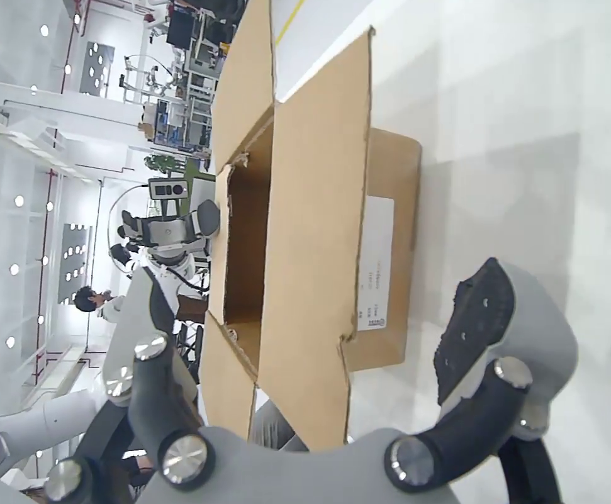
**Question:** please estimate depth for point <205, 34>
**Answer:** About 414 cm

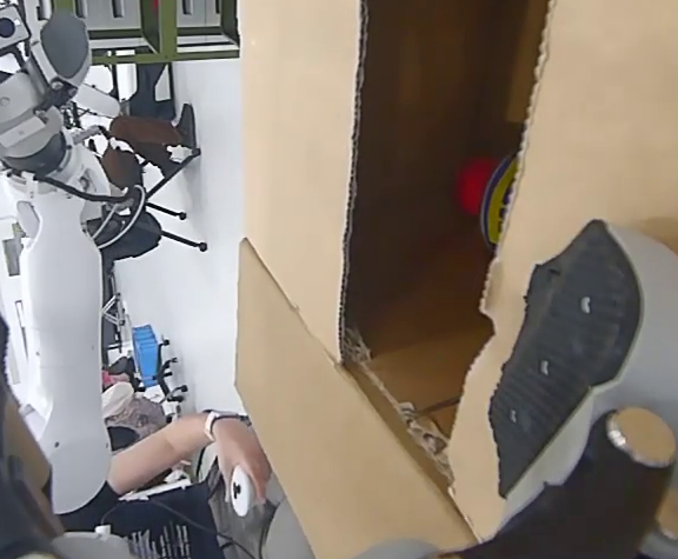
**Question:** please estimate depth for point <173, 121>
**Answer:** About 311 cm

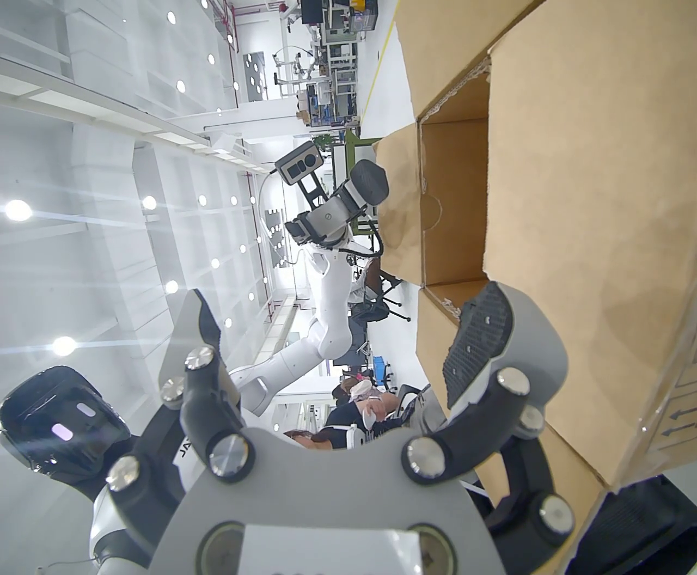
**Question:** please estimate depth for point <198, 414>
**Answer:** About 7 cm

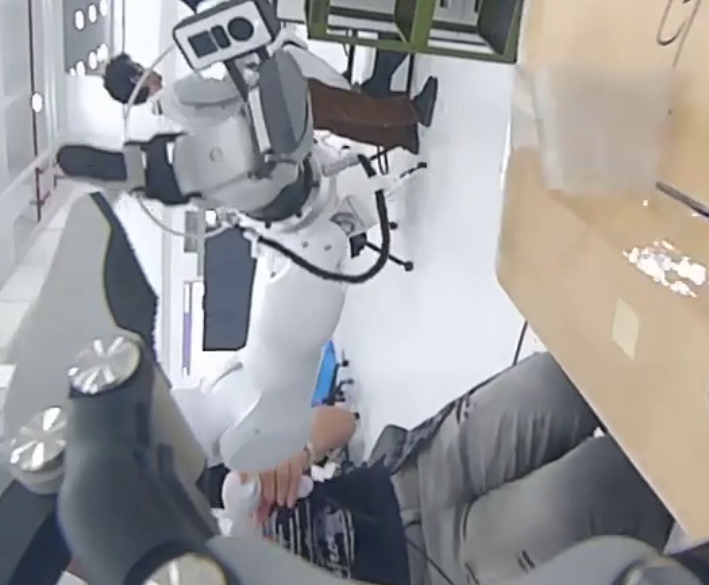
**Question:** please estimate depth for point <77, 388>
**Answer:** About 9 cm

